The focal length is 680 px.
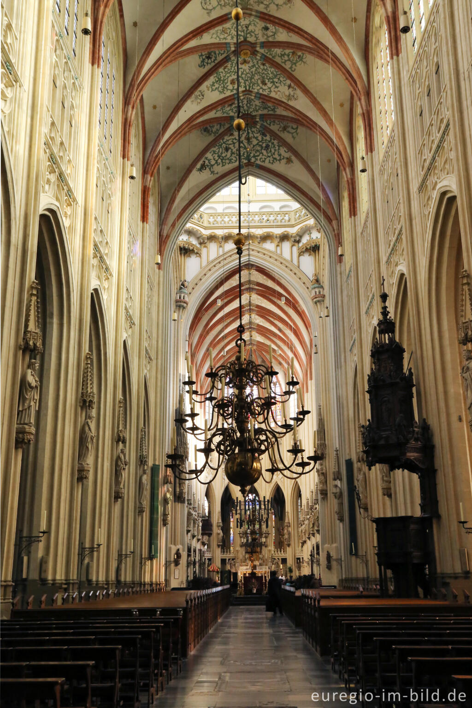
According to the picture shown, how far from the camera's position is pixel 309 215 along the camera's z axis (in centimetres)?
3184

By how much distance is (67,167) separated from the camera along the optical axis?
543 inches

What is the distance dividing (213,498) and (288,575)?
8242 mm

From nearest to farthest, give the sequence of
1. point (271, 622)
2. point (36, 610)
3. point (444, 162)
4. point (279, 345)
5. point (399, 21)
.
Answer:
1. point (36, 610)
2. point (444, 162)
3. point (399, 21)
4. point (271, 622)
5. point (279, 345)

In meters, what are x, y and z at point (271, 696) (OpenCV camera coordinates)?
(0.33, 3.17, 6.25)

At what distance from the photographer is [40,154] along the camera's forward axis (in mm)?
11000

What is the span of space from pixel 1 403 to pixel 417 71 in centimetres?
1116

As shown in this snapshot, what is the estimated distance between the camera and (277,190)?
121ft

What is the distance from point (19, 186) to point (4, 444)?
3.86 metres

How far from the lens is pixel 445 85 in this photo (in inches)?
484

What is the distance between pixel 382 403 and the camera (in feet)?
43.6

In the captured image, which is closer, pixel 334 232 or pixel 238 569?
pixel 334 232

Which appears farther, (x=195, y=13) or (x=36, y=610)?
(x=195, y=13)

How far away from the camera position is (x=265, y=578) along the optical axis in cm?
5016

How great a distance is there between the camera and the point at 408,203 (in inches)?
579

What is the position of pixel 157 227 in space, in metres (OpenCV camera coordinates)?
(-3.16, -5.14, 27.33)

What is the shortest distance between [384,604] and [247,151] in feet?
70.7

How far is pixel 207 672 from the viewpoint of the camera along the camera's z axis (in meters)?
8.21

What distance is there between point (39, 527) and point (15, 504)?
8.46 ft

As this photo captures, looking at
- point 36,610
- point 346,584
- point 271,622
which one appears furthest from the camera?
point 346,584

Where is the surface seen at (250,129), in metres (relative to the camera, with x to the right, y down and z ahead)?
(0.56, -8.92, 26.88)

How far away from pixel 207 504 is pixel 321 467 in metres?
23.2
